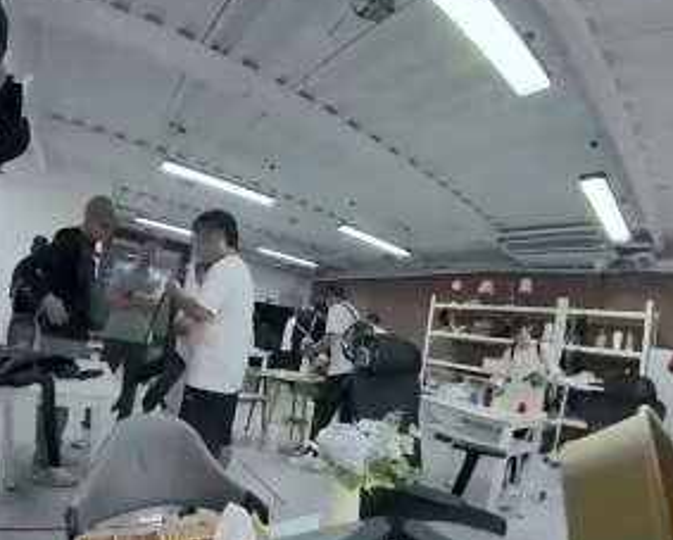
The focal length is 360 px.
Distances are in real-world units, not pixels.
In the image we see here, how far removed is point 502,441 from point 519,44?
2.151 metres

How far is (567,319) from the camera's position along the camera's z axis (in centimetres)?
365.5

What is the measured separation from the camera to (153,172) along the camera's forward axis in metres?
4.656

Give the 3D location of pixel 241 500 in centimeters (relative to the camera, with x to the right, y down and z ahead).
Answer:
(-29.8, 65.3, 90.4)

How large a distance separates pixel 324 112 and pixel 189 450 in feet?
8.920

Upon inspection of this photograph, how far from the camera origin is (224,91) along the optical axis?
2.732 meters

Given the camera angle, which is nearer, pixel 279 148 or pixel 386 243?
pixel 279 148

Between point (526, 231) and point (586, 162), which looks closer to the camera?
point (586, 162)

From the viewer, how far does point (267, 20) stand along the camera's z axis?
2133 mm

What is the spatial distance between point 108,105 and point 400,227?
3883 mm

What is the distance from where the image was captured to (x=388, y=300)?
5757mm

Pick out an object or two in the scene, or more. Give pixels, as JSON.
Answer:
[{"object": "container", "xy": [633, 493]}]

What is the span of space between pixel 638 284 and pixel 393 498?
4048 mm

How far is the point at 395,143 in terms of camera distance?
3.291 m

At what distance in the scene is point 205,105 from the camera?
3161mm

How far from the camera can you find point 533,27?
1.662 meters

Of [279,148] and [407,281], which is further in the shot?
[407,281]

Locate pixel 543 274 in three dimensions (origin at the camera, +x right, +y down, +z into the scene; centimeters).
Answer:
(264.4, -1.8, 419.6)
